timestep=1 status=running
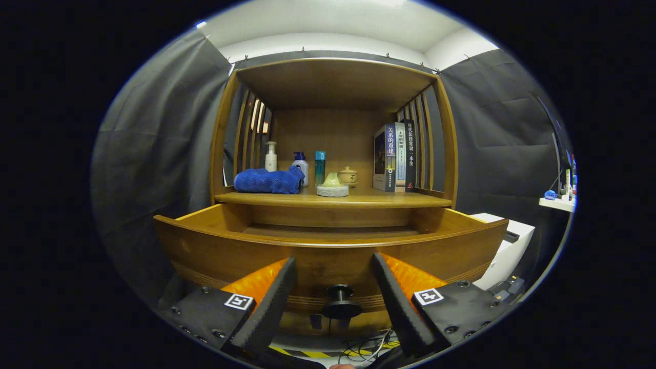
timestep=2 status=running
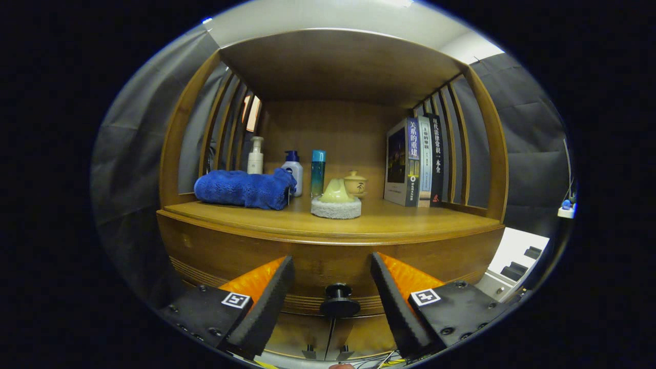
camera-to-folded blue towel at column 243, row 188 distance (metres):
0.243
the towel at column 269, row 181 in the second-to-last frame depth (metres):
0.397
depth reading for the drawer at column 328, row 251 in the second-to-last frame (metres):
0.159
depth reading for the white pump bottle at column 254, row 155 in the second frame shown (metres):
0.446
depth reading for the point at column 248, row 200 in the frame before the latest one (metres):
0.332
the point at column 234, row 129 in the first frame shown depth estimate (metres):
1.051
